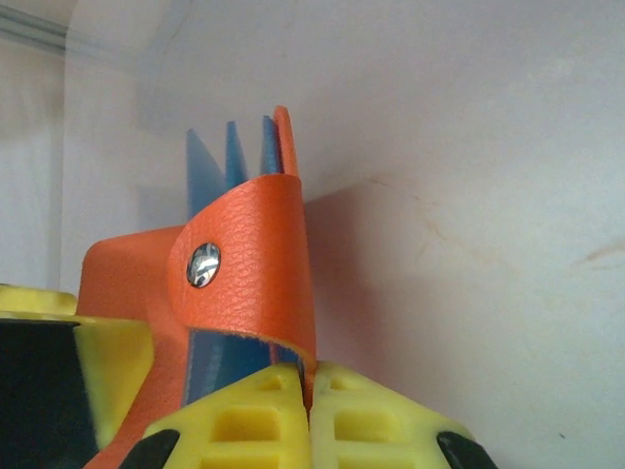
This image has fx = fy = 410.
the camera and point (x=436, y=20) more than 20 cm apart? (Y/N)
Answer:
N
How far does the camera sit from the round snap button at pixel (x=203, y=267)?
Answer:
Estimated at 0.090 m.
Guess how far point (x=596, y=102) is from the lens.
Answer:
0.086 m from the camera.
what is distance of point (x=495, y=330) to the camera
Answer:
0.098 m or so.
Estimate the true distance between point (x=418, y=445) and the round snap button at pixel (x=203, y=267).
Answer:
0.054 m
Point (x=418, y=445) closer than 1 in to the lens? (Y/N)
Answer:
N
